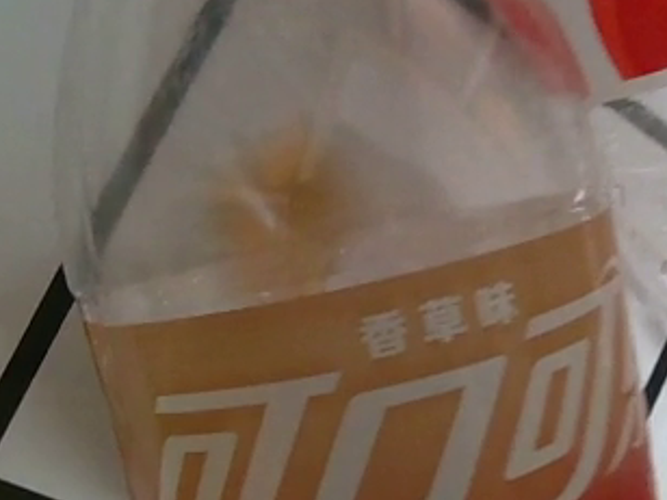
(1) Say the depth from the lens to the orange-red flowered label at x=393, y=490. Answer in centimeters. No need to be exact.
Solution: 7 cm
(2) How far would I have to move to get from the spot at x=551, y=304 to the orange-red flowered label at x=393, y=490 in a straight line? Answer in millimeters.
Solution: 22 mm
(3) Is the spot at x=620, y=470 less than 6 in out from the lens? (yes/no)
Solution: yes
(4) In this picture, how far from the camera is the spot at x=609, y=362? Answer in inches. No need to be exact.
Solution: 3 in
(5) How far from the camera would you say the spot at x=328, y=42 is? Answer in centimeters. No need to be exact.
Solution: 13 cm
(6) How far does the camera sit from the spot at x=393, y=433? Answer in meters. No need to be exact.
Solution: 0.07 m
